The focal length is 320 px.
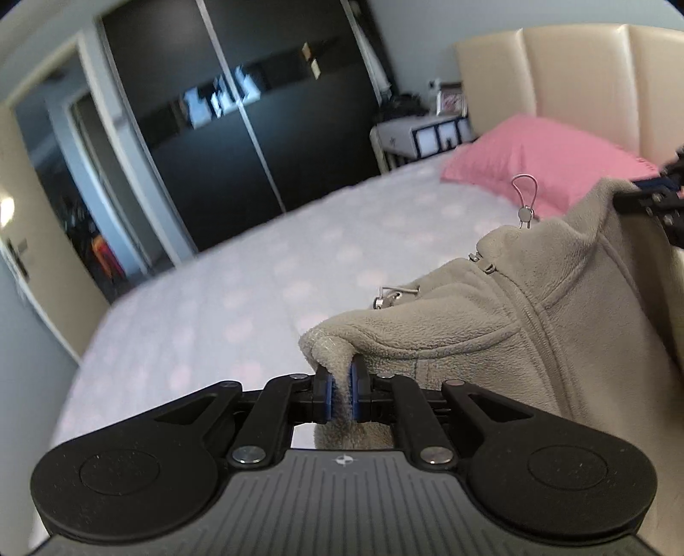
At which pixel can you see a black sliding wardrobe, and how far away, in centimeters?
[240,128], 178.5 centimeters

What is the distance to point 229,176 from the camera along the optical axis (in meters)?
1.911

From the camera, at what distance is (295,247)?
3.172 ft

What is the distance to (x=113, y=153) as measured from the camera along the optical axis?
255.7cm

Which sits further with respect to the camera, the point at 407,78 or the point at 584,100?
the point at 407,78

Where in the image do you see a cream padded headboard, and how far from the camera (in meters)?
(556,77), 0.732 meters

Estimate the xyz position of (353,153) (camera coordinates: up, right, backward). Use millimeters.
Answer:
(886, 52, -2040)

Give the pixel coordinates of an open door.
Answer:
[56,240]

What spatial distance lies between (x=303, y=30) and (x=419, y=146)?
46.22 inches

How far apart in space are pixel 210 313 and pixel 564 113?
131.6 cm

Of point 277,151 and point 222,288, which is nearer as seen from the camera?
point 222,288

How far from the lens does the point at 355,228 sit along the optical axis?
0.952 metres

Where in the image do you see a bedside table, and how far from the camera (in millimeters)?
(423, 137), 1397 millimeters

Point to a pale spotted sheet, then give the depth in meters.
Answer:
(222,300), 0.843 meters

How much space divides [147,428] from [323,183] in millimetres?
2156

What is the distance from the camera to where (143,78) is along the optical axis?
1409 mm

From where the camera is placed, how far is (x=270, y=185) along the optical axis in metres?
2.012

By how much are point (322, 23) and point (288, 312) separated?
1.975 meters

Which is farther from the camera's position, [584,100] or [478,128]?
[478,128]

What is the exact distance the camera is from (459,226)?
30.60 inches

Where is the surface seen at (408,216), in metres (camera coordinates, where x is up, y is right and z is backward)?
(0.199, 0.185, -0.913)

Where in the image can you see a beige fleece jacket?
(492,308)

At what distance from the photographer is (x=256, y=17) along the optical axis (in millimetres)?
1433
